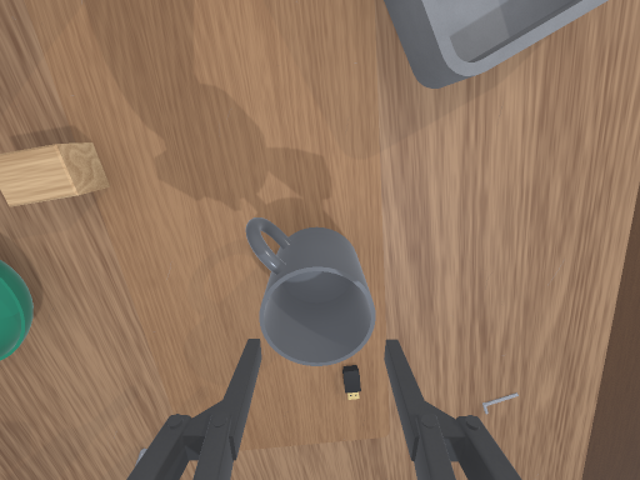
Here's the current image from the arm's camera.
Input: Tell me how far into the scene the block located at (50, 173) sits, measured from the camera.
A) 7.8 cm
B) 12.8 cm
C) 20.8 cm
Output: C)
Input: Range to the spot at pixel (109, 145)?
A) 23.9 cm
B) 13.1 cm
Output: A)
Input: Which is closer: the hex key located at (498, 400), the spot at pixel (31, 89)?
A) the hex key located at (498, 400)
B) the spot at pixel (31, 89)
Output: B)
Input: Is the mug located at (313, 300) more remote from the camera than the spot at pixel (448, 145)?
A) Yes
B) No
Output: A)
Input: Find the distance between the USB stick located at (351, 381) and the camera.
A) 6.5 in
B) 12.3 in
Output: B)
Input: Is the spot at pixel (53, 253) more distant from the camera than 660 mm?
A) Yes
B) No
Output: B)
